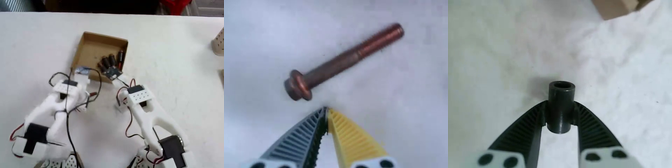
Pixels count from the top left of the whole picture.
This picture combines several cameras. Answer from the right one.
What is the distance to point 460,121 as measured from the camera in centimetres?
13.3

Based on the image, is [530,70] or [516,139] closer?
[516,139]

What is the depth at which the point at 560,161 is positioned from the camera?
0.149 metres

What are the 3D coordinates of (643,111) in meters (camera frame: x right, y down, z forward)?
(0.069, 0.023, 0.137)

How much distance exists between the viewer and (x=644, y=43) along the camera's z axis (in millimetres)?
120

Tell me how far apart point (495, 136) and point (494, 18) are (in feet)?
0.315

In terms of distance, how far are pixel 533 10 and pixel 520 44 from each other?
0.083 feet

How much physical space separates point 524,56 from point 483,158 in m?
0.073

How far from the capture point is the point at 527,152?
0.260 ft

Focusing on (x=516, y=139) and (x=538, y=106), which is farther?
(x=538, y=106)

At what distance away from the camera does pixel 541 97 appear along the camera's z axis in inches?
5.11

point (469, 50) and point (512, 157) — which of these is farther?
point (469, 50)

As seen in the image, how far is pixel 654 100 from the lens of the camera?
0.135 m

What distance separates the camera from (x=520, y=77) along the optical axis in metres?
0.124

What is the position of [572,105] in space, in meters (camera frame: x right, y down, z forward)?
(0.007, 0.015, 0.113)

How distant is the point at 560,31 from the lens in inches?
4.55

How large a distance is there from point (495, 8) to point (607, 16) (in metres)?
0.076
